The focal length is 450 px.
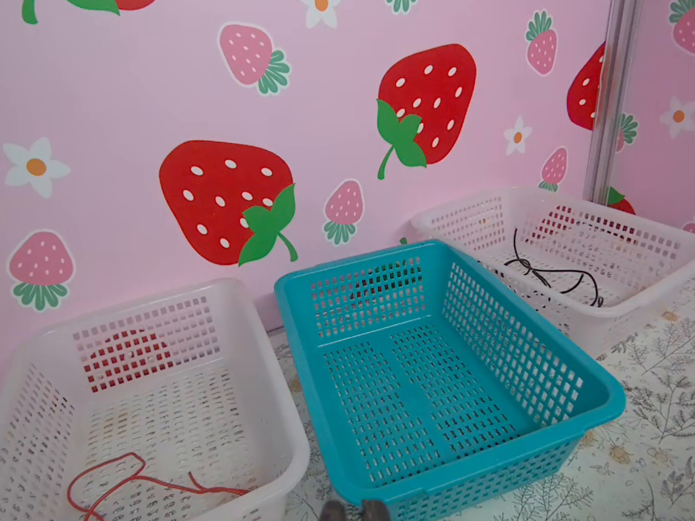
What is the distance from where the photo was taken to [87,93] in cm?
52.2

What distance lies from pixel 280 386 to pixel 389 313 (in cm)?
26.5

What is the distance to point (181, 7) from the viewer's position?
0.531 meters

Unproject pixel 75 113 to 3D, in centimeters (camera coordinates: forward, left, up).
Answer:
(52.3, 30.9, 15.6)

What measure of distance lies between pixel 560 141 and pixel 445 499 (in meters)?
0.695

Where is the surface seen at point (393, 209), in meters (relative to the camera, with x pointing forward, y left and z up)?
(0.747, -0.076, 0.077)

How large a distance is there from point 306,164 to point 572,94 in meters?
0.524

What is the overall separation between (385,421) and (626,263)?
43.9 cm

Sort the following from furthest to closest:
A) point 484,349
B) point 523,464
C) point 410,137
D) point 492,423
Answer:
1. point 410,137
2. point 484,349
3. point 492,423
4. point 523,464

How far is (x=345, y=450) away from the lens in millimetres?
479

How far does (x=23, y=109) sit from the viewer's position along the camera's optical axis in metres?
0.503

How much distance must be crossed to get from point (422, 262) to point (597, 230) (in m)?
0.294

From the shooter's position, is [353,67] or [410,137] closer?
[353,67]

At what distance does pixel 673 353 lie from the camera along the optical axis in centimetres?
56.3

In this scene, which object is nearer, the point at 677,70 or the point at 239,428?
the point at 239,428

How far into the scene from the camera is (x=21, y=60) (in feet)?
1.601

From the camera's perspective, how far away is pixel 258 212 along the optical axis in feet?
2.147

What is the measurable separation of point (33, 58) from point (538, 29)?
713 mm

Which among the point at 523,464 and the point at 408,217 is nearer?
the point at 523,464

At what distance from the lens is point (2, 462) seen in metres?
0.410

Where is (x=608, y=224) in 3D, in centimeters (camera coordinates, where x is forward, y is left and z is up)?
(68.8, -40.3, 5.0)

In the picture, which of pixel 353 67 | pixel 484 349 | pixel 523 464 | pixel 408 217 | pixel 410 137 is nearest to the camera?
pixel 523 464

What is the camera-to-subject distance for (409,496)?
1.066 ft
